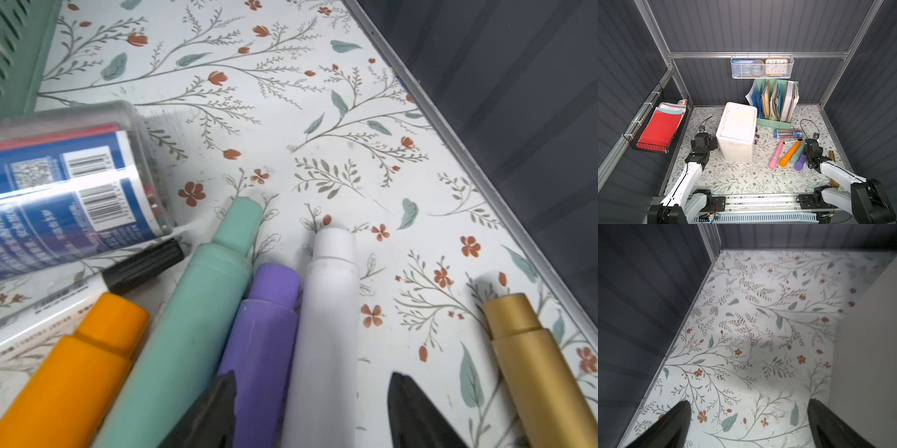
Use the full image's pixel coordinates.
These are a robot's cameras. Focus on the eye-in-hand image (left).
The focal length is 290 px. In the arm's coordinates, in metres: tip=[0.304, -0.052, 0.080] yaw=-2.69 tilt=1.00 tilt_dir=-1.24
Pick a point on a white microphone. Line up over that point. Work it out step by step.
White microphone: pixel (329, 311)
Going straight down, the gripper lands at: (303, 394)
Error right in the picture ≈ 0.012 m
Error up in the picture ≈ 0.033 m
Picture right, in the arm's axes = (cos(yaw), sin(yaw)) = (cos(-2.69), sin(-2.69)) = (-0.900, -0.436)
Picture up, in the arm's axes = (-sin(yaw), cos(yaw)) = (0.436, -0.900)
Move = error right × picture right + error up × picture up = 0.012 × (-0.900, -0.436) + 0.033 × (0.436, -0.900) = (0.004, -0.035) m
Target = tip + move = (0.304, -0.052) + (0.004, -0.035) = (0.308, -0.087) m
Distance to move = √(0.004² + (-0.035)²) = 0.035 m
Lined up already (within 0.02 m)? 0.035 ≥ 0.02, so no
